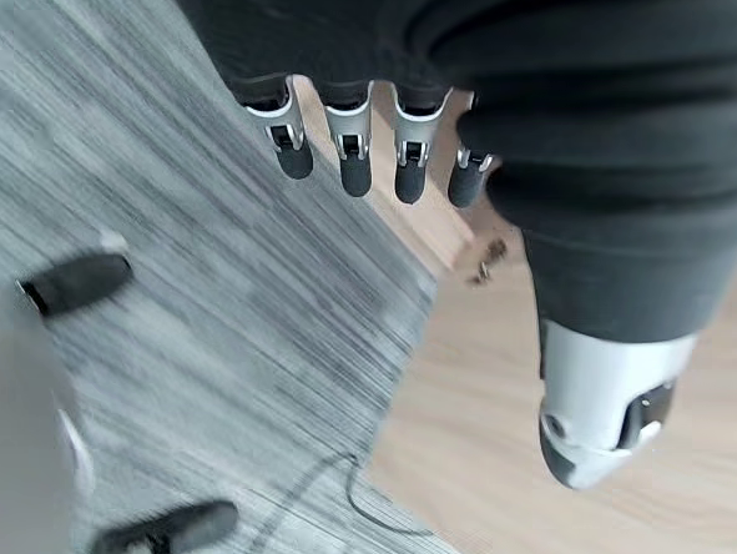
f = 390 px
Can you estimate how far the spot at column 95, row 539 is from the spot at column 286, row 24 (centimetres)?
The real-world distance between the spot at column 286, row 24 and the spot at column 95, row 539 is approximately 68.4 centimeters.
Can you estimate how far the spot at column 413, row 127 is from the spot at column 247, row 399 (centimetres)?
The real-world distance between the spot at column 247, row 399 and the spot at column 413, row 127 is approximately 58.3 centimeters.
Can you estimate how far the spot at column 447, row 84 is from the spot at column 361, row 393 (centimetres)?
The real-world distance between the spot at column 361, row 393 and the spot at column 447, row 84 is approximately 71.7 centimeters.
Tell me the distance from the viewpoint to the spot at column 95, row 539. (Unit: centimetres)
In camera coordinates, the spot at column 95, row 539 has a depth of 51.7 centimeters.
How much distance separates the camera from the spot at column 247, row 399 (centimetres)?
Measured from the camera, the spot at column 247, row 399 is 63.1 centimeters away.
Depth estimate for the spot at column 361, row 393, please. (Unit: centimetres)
The distance from the camera to the spot at column 361, row 393 is 73.8 centimeters.
